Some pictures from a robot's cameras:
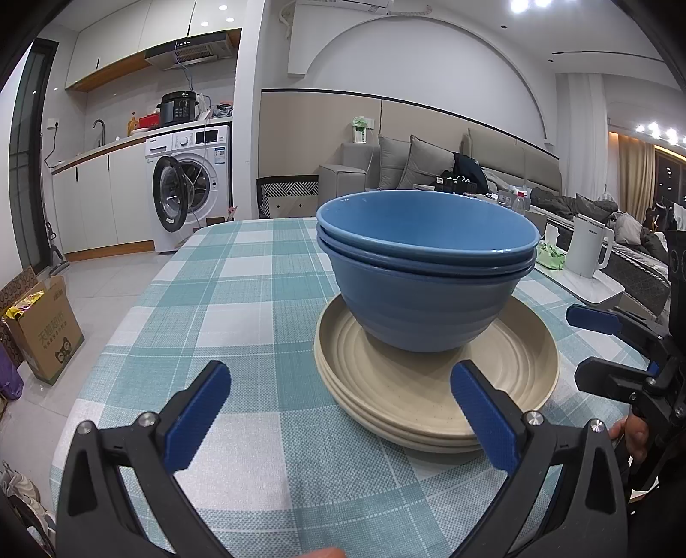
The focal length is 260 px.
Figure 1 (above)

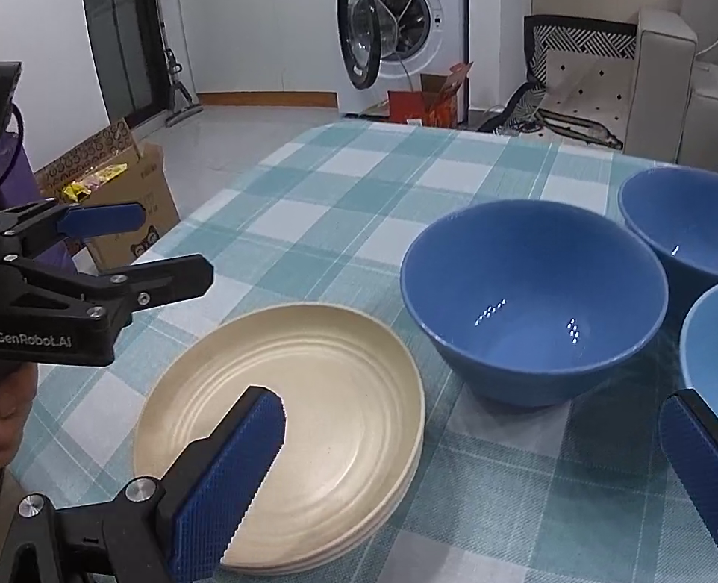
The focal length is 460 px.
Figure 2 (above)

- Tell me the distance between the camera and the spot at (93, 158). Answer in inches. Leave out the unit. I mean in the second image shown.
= 60.3
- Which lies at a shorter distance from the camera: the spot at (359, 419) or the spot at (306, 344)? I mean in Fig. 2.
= spot at (359, 419)
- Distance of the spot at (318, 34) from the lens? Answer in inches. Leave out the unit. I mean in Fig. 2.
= 75.7
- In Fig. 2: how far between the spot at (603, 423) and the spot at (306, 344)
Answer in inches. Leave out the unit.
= 8.7
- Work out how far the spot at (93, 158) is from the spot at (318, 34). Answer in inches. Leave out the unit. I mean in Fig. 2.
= 45.7
